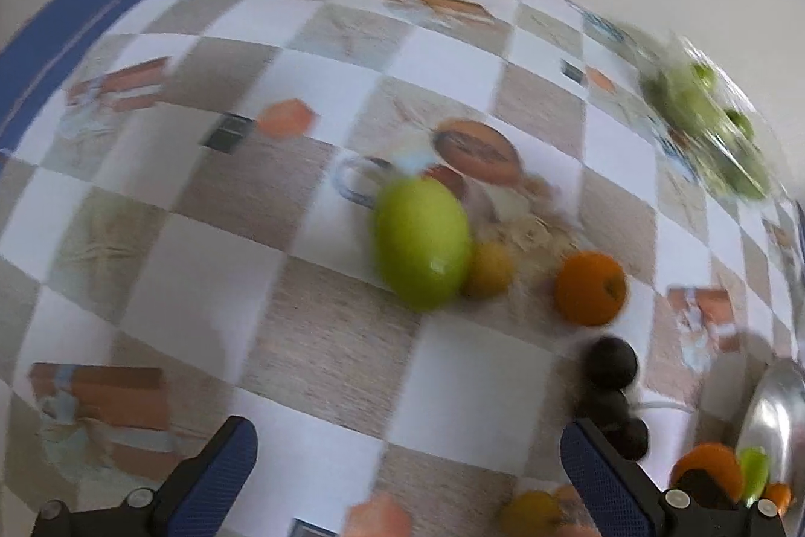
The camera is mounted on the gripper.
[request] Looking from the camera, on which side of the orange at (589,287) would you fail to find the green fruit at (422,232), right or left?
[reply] right
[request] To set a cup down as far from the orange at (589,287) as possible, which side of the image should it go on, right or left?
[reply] left
